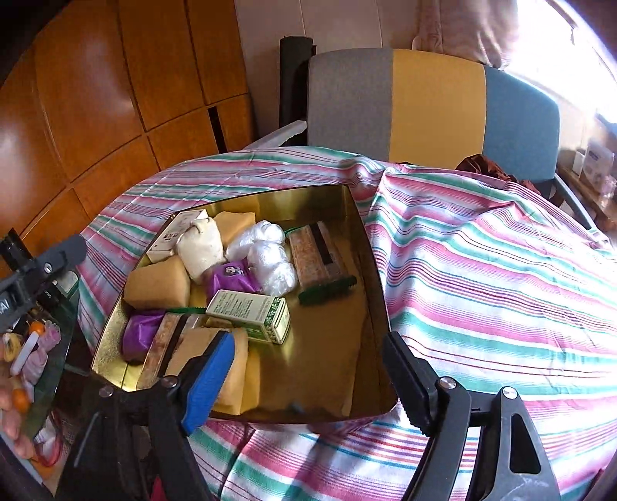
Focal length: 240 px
Depth reading at the point at [244, 403]? Answer: 0.173 m
Now determine: the green-and-white box at [251, 314] or the point at [139, 267], which is farther from the camera? Answer: the point at [139, 267]
What's the depth of the point at [505, 337] in this frame? Answer: 0.176 m
